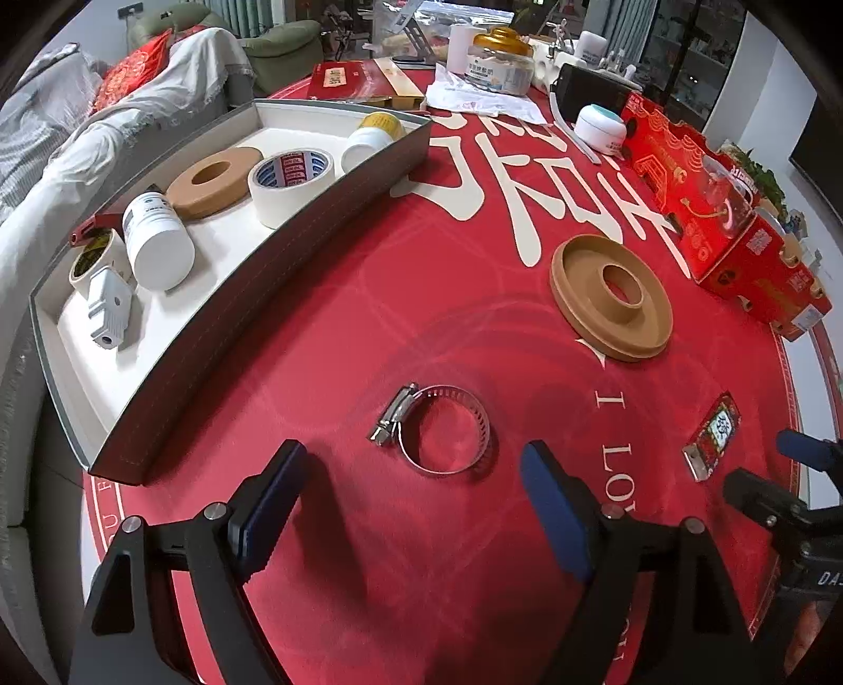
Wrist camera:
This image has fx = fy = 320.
Operator: How long would a straight line from the metal hose clamp seen at column 388, row 429 to the tray seen at column 165, row 369 be?
Robot: 0.092 metres.
Operator: Measure the width of the metal hose clamp from the image.
Robot: 0.042 metres.
Operator: Please identify which of the tray and the tape roll seen at column 305, row 172 is nearest the camera.
Robot: The tray.
